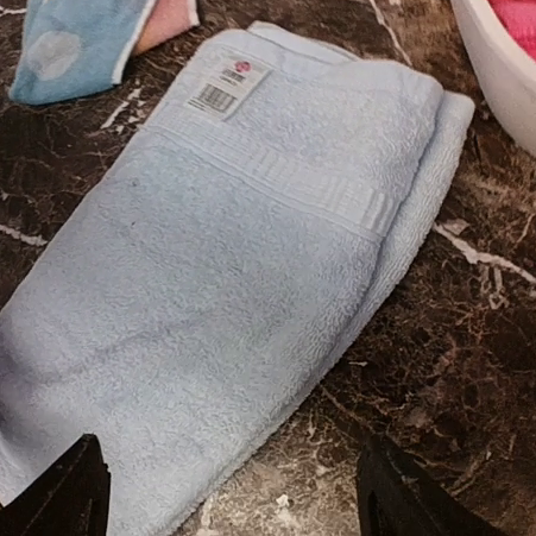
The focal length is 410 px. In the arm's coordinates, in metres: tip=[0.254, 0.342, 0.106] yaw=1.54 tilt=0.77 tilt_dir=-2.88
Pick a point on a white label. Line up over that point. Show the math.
White label: pixel (235, 77)
Where the gripper would land: (286, 417)
Gap right in the image ≈ -0.021 m
Gap up in the image ≈ 0.184 m
Image right, in the arm's axes = (cos(yaw), sin(yaw)) = (cos(1.54), sin(1.54)) = (0.031, 1.000)
Image up, in the arm's axes = (-sin(yaw), cos(yaw)) = (-1.000, 0.031)
Move = gap right × image right + gap up × image up = -0.021 × (0.031, 1.000) + 0.184 × (-1.000, 0.031) = (-0.185, -0.015) m
Target = tip + move = (0.254, 0.342) + (-0.185, -0.015) = (0.069, 0.327) m
Distance to move = √((-0.185)² + (-0.015)²) = 0.186 m
Lined up to begin with (within 0.02 m)? 0.186 ≥ 0.02, so no
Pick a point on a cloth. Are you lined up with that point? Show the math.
Cloth: pixel (207, 283)
Where the gripper would land: (286, 417)
Gap right in the image ≈ -0.038 m
Gap up in the image ≈ 0.066 m
Image right, in the arm's axes = (cos(yaw), sin(yaw)) = (cos(1.54), sin(1.54)) = (0.031, 1.000)
Image up, in the arm's axes = (-sin(yaw), cos(yaw)) = (-1.000, 0.031)
Move = gap right × image right + gap up × image up = -0.038 × (0.031, 1.000) + 0.066 × (-1.000, 0.031) = (-0.067, -0.036) m
Target = tip + move = (0.254, 0.342) + (-0.067, -0.036) = (0.187, 0.306) m
Distance to move = √((-0.067)² + (-0.036)²) = 0.076 m
Lined up (within 0.02 m)? 0.076 ≥ 0.02, so no
